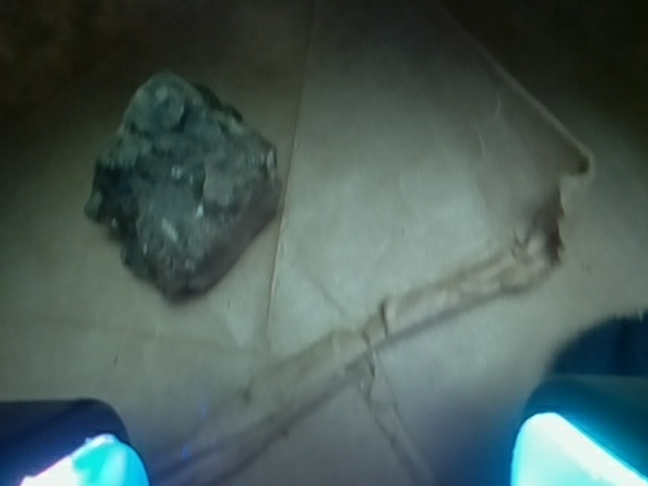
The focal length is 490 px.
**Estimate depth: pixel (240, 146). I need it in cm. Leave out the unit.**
8.3

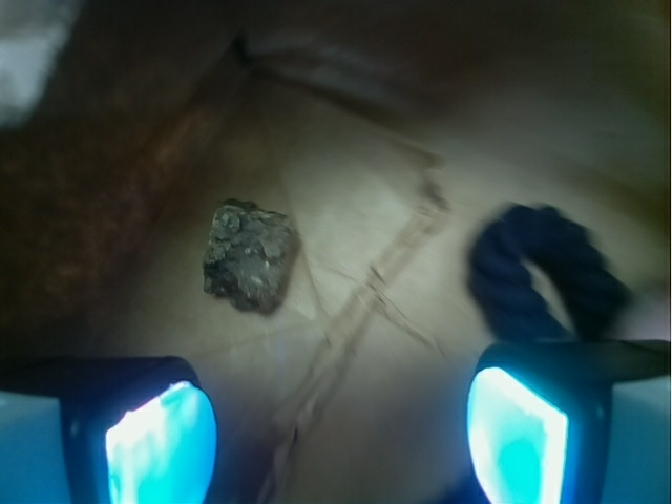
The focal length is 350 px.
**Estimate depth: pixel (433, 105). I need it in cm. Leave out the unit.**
12.7

